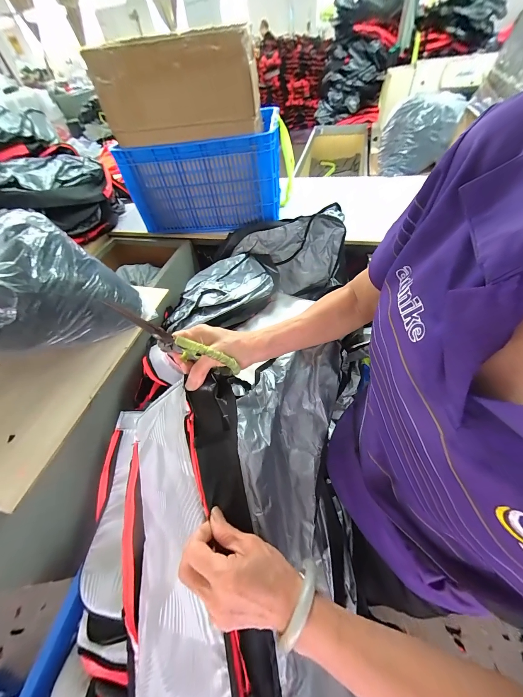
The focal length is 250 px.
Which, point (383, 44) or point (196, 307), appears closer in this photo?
point (196, 307)

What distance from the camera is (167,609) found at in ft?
1.139

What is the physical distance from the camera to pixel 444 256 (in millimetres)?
181

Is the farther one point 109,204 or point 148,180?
point 109,204

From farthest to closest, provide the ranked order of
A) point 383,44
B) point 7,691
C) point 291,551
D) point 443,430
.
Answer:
1. point 383,44
2. point 7,691
3. point 291,551
4. point 443,430

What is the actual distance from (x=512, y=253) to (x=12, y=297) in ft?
2.516

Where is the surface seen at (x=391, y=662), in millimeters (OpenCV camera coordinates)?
(105, 253, 200)

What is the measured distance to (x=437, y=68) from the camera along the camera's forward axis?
4.013 feet

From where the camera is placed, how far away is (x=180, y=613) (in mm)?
319

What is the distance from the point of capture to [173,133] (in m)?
0.814

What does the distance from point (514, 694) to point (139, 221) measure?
1.627 metres

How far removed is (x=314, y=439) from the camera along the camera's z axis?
17.28 inches

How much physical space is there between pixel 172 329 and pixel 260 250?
45.9 cm

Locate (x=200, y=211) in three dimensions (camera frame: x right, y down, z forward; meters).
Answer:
(-0.241, -0.543, 0.988)

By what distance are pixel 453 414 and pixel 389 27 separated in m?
2.694

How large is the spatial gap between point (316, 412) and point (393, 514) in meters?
0.195

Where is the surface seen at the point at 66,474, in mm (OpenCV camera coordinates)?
(-627, 405, 798)

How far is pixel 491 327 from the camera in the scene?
142mm

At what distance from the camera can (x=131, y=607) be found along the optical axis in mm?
432

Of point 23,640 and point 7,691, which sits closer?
point 7,691

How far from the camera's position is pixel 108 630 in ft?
1.731

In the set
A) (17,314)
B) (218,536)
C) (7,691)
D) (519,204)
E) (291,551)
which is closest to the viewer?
(519,204)

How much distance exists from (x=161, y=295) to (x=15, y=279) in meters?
0.378
